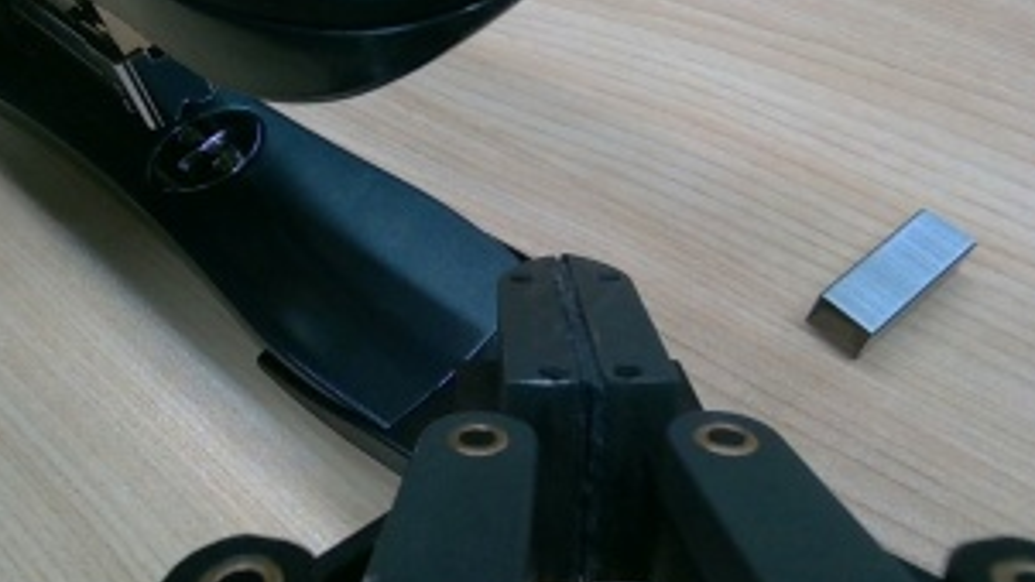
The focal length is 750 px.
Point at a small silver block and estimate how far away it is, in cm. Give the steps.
Position in the image: (882, 285)
Edge pixels: (826, 336), (948, 226)
Size in pixels = √((948 - 826)² + (336 - 226)²) = 164 px
True size ≈ 3.5 cm
Depth = focal length · true size / size in pixels = 750 · 3.5 / 164 = 16.0 cm
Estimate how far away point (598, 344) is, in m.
0.07
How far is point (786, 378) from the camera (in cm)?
14.7
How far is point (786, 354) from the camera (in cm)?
15.0
